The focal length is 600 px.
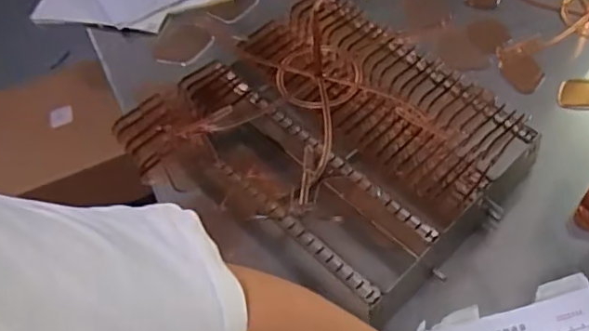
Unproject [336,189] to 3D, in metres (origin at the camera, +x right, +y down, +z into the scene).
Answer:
(0.043, 0.023, 0.586)

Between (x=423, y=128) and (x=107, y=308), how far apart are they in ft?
1.10

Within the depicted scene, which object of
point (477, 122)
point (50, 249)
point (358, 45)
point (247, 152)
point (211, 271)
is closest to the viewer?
point (50, 249)

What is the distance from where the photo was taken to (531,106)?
0.66m

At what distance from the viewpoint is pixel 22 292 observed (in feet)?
0.82

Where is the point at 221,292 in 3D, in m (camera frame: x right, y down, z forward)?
(-0.038, 0.071, 0.348)

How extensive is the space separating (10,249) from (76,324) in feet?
0.13

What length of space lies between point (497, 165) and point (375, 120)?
12.3 cm

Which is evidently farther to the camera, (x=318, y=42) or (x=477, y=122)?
(x=318, y=42)

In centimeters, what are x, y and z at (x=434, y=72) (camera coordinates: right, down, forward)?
(14.0, -9.3, 58.5)

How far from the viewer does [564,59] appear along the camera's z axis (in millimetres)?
778

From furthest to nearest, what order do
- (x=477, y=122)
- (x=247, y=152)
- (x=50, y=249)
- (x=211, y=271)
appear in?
(x=247, y=152), (x=477, y=122), (x=211, y=271), (x=50, y=249)

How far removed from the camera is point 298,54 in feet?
2.01

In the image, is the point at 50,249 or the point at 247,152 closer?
the point at 50,249

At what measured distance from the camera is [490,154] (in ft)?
1.74

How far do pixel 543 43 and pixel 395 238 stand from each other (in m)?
0.33

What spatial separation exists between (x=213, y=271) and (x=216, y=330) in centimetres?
3.6

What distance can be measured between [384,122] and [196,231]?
243 mm

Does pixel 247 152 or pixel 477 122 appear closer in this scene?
pixel 477 122

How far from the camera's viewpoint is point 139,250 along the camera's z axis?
1.063ft

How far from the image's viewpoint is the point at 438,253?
56.9cm

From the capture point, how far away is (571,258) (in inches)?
24.14

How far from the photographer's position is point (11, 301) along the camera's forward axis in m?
0.24
